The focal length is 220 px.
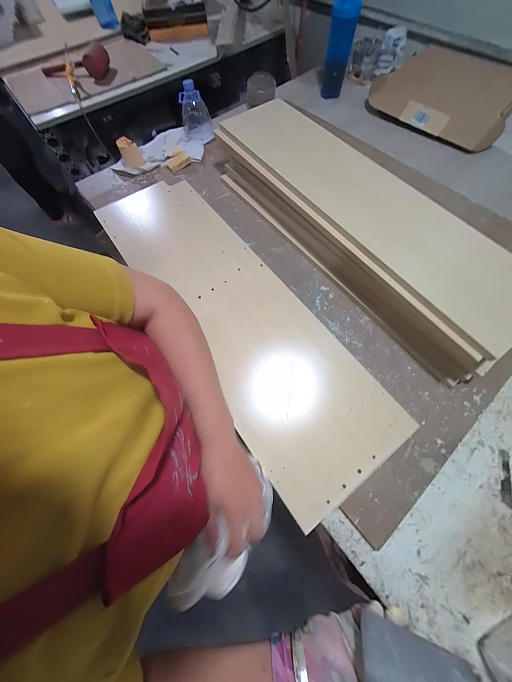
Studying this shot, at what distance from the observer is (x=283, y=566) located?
3.328 feet

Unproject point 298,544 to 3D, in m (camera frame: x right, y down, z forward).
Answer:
(0.211, 1.006, 1.075)

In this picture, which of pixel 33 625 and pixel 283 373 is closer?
pixel 33 625

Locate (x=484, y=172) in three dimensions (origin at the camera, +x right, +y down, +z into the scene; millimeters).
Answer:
(755, -557, 716)

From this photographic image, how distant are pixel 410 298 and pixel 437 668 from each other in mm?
449

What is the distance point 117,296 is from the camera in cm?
22.3

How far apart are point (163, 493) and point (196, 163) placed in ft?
2.878

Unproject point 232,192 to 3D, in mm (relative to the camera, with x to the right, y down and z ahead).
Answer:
(-72, -446, 654)

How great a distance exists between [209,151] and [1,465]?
949 millimetres

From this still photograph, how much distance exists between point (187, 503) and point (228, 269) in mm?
404

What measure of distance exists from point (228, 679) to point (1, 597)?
0.865 ft

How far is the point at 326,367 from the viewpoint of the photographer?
38.1 cm

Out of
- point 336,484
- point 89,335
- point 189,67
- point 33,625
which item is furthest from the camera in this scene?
point 189,67

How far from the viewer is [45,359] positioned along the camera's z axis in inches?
5.77

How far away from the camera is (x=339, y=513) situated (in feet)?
1.208

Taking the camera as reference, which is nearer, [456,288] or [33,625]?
[33,625]

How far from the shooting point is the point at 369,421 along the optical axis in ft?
1.159

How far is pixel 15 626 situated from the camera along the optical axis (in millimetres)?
106

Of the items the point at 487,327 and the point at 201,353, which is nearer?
the point at 201,353

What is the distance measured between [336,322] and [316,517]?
1.159 ft

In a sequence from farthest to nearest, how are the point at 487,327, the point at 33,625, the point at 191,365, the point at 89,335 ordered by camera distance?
the point at 487,327 > the point at 191,365 > the point at 89,335 > the point at 33,625

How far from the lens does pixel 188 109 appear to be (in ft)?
2.370

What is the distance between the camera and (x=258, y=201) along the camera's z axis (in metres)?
0.607
